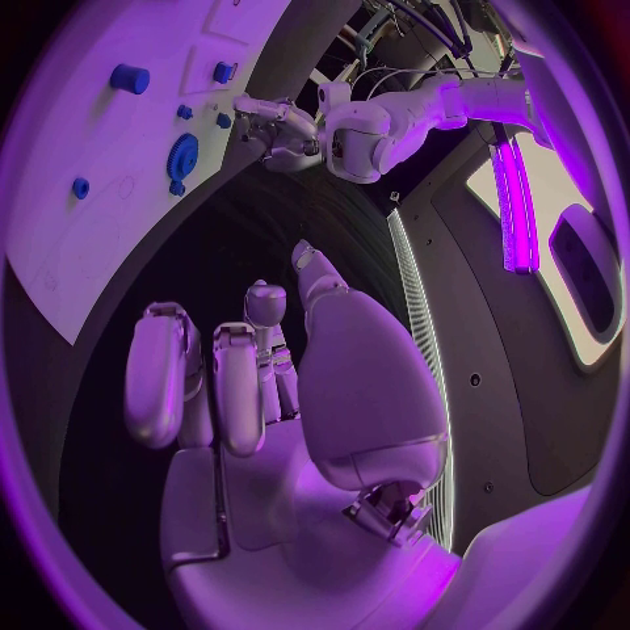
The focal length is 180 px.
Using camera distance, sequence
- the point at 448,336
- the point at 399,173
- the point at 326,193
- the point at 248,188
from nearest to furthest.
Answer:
the point at 248,188, the point at 448,336, the point at 326,193, the point at 399,173

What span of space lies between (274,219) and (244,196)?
0.21 m

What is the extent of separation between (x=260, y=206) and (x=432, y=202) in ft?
7.42

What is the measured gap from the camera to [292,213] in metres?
1.14

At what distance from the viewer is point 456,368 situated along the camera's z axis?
1143 millimetres

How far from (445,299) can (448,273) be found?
0.24 m

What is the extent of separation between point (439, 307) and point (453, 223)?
85.8 centimetres

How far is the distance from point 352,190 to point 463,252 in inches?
60.78

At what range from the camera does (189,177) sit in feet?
0.81

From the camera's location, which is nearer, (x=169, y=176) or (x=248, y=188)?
(x=169, y=176)

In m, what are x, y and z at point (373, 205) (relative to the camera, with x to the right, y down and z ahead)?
(1.016, -1.415, 2.536)

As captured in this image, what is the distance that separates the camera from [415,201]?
2.20 meters

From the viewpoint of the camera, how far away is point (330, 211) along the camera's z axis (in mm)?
1522

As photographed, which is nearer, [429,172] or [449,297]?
[449,297]

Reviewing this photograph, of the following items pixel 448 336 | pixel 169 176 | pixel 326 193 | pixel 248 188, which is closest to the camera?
pixel 169 176

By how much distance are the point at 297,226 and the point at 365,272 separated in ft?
2.31

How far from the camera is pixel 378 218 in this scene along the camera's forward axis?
2.39m

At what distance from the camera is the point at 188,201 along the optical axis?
0.30 m

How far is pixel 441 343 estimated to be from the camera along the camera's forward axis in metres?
1.33

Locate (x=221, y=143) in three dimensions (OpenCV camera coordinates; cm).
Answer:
(-18.4, -28.4, 27.3)

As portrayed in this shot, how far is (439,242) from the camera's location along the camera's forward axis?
5.436 feet

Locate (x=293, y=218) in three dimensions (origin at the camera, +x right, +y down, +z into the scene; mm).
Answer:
(-114, -526, 1131)

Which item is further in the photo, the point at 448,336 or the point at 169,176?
the point at 448,336
